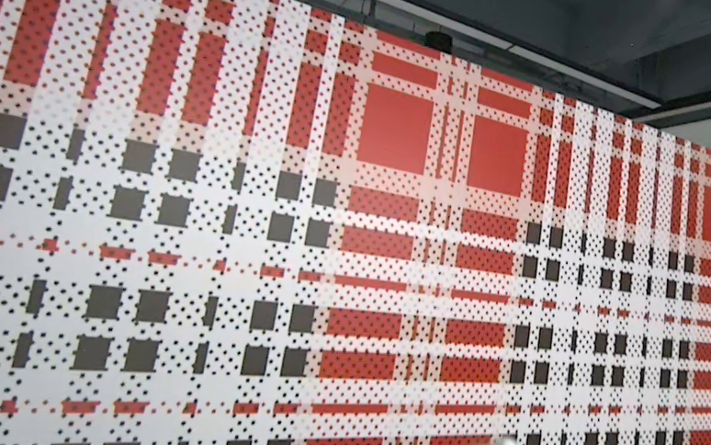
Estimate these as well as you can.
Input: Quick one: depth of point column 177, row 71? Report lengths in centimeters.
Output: That's 54.3 cm.
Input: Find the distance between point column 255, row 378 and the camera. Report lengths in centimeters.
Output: Looks like 56.1 cm.
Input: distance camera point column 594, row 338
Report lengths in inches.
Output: About 26.5 in from the camera.
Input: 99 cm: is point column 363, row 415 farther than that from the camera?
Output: Nope.
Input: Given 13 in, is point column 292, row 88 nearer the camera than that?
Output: Nope.
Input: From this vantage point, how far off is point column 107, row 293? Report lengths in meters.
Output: Roughly 0.528 m.
